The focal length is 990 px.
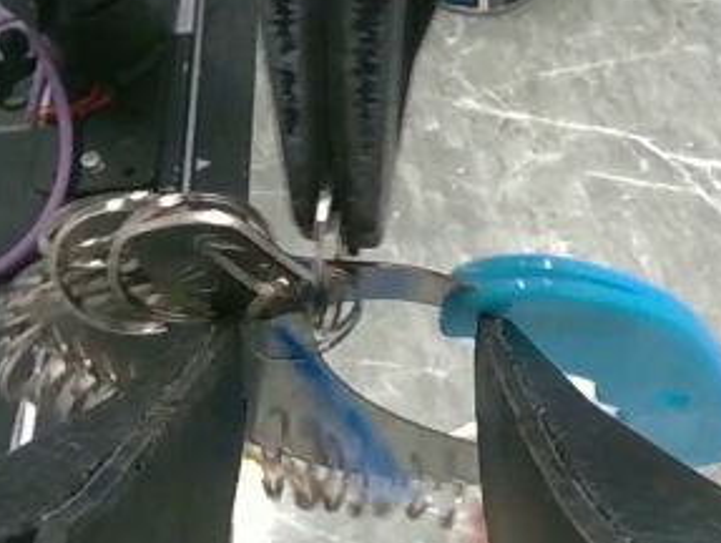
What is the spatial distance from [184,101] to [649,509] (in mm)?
537

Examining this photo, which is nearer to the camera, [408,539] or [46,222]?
[408,539]

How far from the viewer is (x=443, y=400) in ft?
1.575

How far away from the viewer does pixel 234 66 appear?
599 mm

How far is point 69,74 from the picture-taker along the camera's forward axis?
57.3cm

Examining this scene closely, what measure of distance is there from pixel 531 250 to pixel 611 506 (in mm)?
440

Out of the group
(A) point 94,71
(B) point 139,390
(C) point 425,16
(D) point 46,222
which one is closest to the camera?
(B) point 139,390

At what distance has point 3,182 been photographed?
0.564m

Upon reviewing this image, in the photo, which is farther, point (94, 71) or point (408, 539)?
point (94, 71)

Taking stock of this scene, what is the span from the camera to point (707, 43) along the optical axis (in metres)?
0.567

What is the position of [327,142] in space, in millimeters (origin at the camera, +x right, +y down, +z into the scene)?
(-4, -17, 129)

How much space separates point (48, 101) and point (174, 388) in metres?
0.508

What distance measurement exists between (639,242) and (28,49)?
38.1 cm

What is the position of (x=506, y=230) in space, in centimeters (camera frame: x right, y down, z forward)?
(7.7, -2.2, 52.1)

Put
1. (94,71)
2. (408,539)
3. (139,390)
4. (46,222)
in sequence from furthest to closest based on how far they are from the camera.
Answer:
(94,71) > (46,222) > (408,539) > (139,390)

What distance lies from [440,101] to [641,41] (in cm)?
12.6

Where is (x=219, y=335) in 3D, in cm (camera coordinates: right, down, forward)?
(-1.9, 0.9, 13.7)

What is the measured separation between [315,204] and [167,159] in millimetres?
448

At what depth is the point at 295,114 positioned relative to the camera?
0.124 meters

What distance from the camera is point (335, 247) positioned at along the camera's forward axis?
0.139 m

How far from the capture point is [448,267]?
1.682ft

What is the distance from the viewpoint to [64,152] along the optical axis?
0.555m
